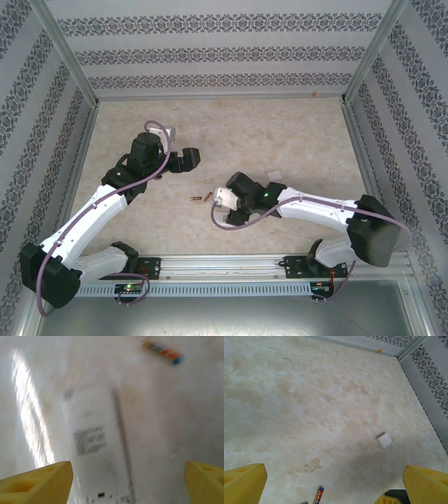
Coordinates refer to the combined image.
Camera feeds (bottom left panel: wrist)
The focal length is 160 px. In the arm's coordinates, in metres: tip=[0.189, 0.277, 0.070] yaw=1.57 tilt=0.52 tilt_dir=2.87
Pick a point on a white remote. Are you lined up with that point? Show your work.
White remote: at (98, 444)
Spot straight below the gripper: (120, 452)
Error right in the picture ≈ -0.020 m
Error up in the picture ≈ 0.008 m
Picture right, in the arm's axes = (cos(yaw), sin(yaw)) = (cos(1.57), sin(1.57)) = (0.001, 1.000)
Picture up, in the arm's axes = (-sin(yaw), cos(yaw)) = (-1.000, 0.001)
Move = error right × picture right + error up × picture up = -0.020 × (0.001, 1.000) + 0.008 × (-1.000, 0.001) = (-0.008, -0.020) m
New position = tip + move = (0.189, 0.277) + (-0.008, -0.020) = (0.181, 0.257) m
Distance to move = √((-0.008)² + (-0.020)²) = 0.022 m
Lined up (within 0.02 m)? 0.022 ≥ 0.02, so no
